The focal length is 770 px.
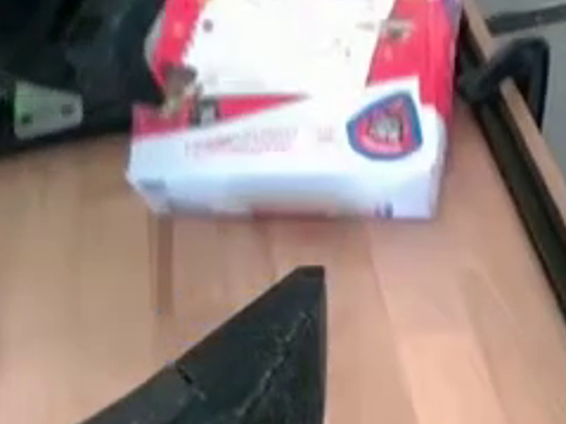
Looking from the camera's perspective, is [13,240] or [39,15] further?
[13,240]

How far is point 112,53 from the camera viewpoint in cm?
38.4

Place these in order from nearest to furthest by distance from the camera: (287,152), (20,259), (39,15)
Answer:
1. (39,15)
2. (287,152)
3. (20,259)

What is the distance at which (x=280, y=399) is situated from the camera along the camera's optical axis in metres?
0.078

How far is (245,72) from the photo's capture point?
0.503 m

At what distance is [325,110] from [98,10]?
15.3 centimetres

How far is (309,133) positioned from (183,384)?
0.408 metres

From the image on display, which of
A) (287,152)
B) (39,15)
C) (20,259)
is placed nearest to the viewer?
(39,15)

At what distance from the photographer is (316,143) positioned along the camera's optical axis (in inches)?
18.54

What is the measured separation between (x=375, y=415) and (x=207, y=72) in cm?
24.1

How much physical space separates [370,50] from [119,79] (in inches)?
6.22

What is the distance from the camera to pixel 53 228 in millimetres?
555

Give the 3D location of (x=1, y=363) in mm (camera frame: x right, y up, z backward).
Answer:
(-171, -93, -498)

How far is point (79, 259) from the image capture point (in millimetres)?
535

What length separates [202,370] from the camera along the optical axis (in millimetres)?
75

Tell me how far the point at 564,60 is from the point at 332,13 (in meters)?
1.402

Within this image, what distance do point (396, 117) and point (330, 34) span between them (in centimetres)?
7.9

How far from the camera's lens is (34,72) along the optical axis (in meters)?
0.429

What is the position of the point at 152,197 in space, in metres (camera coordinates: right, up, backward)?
(-0.083, 0.010, -0.512)

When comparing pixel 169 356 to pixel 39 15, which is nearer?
pixel 39 15

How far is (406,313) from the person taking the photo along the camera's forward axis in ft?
1.528

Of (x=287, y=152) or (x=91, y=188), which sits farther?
(x=91, y=188)

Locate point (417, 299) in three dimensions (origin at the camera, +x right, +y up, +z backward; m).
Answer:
(0.084, -0.054, -0.470)
